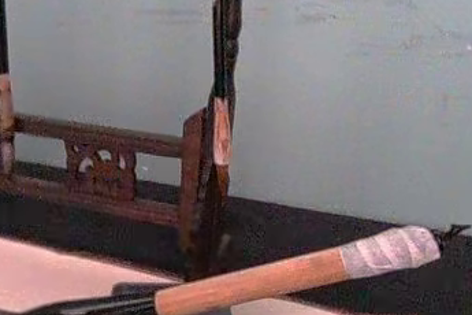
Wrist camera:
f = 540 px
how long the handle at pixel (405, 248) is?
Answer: ~0.11 m
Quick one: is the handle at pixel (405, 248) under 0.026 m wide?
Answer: yes
